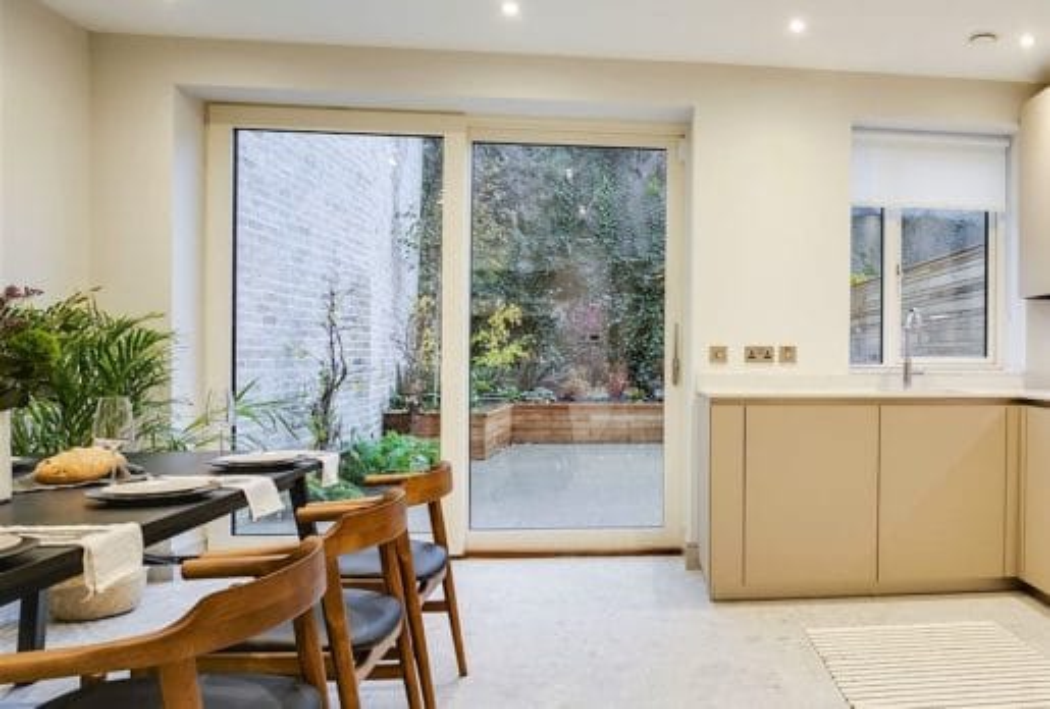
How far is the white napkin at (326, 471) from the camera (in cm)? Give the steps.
Edge pixels: (275, 452), (339, 456)
Real size ≈ 19.7 cm
Size in pixels = √((339 - 275)² + (456 - 452)²) = 64 px
Focal length ≈ 670 px
Distance = focal length · real size / size in pixels = 670 · 19.7 / 64 = 206.2 cm
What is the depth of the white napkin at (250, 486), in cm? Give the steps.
Edge pixels: (177, 478), (272, 478)
Real size ≈ 23.6 cm
Size in pixels = 272 - 177 = 95 px
Distance = focal length · real size / size in pixels = 670 · 23.6 / 95 = 166.4 cm
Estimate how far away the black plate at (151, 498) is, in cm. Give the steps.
Edge pixels: (87, 499), (211, 493)
Real size ≈ 26.8 cm
Size in pixels = √((211 - 87)² + (499 - 493)²) = 124 px
Distance = focal length · real size / size in pixels = 670 · 26.8 / 124 = 144.8 cm
